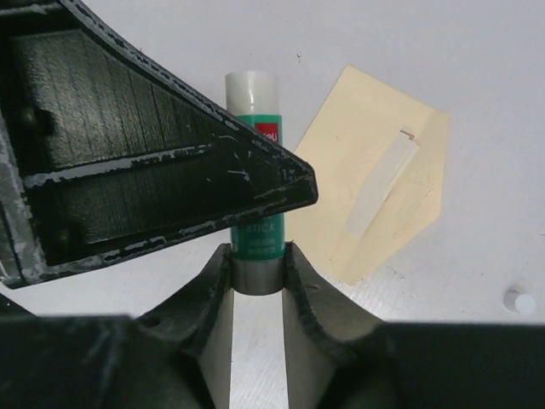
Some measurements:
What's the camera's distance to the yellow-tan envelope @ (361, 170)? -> About 41.1 centimetres.
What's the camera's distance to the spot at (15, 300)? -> About 41.7 centimetres.
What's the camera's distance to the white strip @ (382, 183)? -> About 40.7 centimetres.
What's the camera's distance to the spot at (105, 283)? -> About 41.3 centimetres.
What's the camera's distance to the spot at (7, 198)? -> About 8.0 centimetres.
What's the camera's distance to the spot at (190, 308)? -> About 8.1 centimetres.
